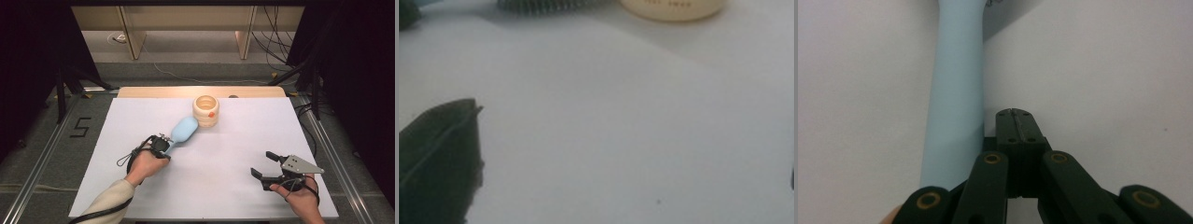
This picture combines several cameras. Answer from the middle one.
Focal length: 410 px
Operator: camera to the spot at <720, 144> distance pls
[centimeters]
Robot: Around 22.4 cm.
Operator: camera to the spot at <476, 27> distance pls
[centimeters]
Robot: Around 34.4 cm.
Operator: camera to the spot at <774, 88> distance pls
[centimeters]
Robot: Around 26.4 cm.
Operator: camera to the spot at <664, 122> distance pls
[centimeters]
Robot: Around 24.0 cm.
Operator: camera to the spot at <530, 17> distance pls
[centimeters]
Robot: Around 35.3 cm.
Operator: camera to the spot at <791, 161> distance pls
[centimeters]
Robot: Around 21.2 cm.
